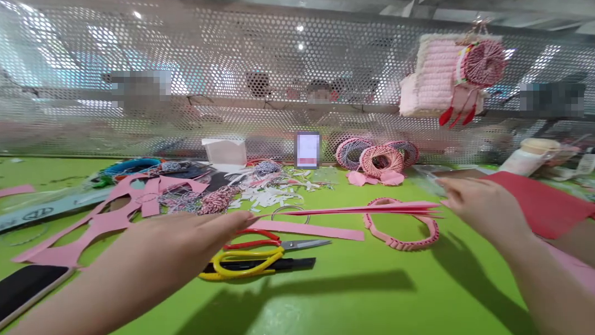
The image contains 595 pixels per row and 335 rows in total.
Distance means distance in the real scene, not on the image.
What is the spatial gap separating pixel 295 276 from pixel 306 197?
0.220 metres

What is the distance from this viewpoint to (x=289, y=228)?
365mm

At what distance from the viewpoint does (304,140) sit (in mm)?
562

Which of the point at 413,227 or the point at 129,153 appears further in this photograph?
the point at 129,153

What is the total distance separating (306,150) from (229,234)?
458 mm

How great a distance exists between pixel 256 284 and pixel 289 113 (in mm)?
1076

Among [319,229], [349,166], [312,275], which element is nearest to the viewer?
[312,275]

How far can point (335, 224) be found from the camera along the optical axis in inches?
15.04

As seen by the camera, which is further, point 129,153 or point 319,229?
point 129,153

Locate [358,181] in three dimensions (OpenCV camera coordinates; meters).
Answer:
(0.188, 0.057, 0.523)

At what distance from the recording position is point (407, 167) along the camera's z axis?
59.5cm

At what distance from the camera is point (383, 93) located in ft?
1.616

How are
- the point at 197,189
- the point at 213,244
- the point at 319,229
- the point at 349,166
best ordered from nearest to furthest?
1. the point at 213,244
2. the point at 319,229
3. the point at 197,189
4. the point at 349,166

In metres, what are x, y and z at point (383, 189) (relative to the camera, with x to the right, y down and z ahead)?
(0.255, 0.085, 0.500)

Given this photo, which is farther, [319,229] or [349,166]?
[349,166]

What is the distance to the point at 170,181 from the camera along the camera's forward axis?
1.627ft

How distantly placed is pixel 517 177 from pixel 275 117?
113.5 centimetres

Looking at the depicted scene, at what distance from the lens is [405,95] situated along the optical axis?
422 mm

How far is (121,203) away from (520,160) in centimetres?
115.4

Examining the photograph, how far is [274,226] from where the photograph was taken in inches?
14.42

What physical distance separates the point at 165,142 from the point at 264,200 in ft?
1.987

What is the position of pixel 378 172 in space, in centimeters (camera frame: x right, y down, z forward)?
(25.7, 2.1, 54.0)

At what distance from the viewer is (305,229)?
0.363m
